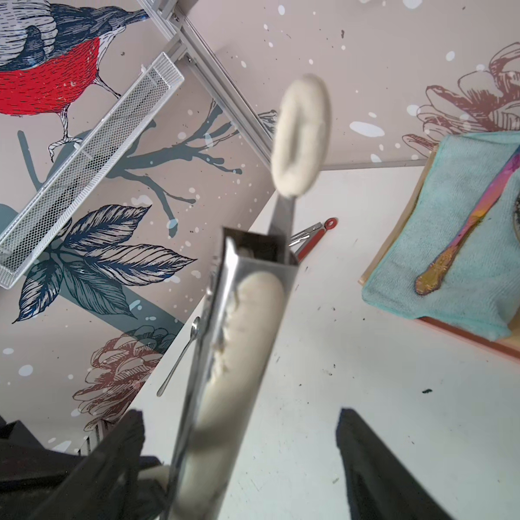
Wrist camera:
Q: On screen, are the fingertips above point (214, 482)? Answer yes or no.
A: Yes.
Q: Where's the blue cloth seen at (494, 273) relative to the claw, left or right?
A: Right.
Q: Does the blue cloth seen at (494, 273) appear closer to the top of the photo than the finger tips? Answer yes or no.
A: Yes.
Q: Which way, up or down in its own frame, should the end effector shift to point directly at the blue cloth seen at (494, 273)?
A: Down.
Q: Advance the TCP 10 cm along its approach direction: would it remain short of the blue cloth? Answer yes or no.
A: Yes.
